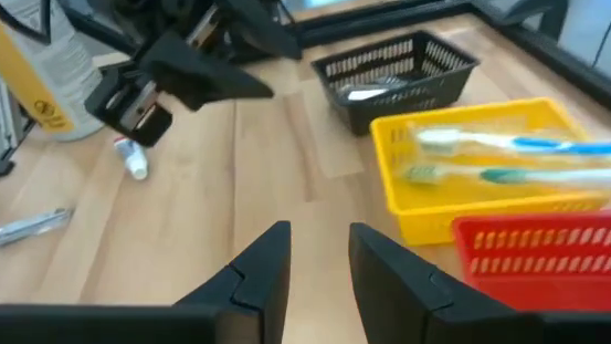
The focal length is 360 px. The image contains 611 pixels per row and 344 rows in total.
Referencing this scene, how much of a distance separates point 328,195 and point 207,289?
0.285 m

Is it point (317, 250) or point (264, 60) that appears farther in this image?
point (264, 60)

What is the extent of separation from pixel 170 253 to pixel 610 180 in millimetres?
335

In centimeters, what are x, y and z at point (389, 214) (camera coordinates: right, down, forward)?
(7.4, 3.7, 31.8)

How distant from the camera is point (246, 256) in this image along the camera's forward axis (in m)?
0.078

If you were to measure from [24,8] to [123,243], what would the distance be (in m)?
0.294

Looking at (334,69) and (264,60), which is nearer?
(334,69)

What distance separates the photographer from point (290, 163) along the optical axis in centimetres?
38.7

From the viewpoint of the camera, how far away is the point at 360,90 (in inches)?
17.42

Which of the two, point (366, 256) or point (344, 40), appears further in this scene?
point (344, 40)

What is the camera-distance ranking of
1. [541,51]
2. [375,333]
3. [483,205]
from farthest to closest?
[541,51] → [483,205] → [375,333]

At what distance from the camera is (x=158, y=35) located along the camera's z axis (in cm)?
23.0

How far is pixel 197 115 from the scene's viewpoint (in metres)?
0.488

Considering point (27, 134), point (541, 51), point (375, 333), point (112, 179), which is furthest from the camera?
point (27, 134)

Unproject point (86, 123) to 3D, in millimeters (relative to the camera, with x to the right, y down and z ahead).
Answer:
(-304, -68, 484)

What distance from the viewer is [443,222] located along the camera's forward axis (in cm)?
25.6

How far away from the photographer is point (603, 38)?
6.542ft

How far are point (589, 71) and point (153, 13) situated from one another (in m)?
0.442

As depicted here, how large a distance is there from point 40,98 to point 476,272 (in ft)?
1.726

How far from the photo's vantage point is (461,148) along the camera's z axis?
29.7cm

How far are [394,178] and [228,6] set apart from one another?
0.204 meters

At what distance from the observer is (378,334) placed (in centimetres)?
8.1

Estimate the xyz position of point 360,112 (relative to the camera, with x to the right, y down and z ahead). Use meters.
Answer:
(0.057, -0.062, 0.374)
